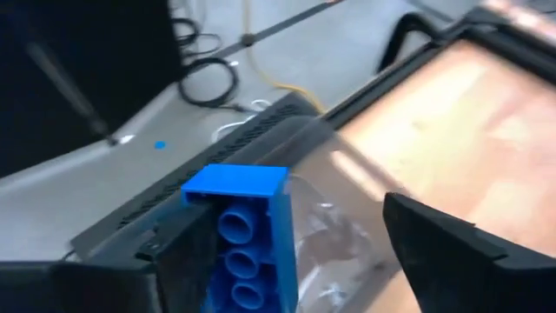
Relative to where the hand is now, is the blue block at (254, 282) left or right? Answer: left
